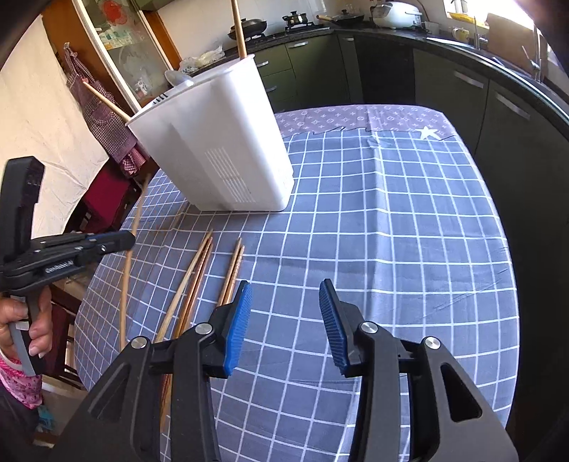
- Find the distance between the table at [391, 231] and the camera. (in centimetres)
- 18.7cm
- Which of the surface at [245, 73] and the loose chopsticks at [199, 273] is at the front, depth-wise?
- The surface at [245, 73]
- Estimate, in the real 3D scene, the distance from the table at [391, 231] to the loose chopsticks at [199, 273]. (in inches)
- 7.9in
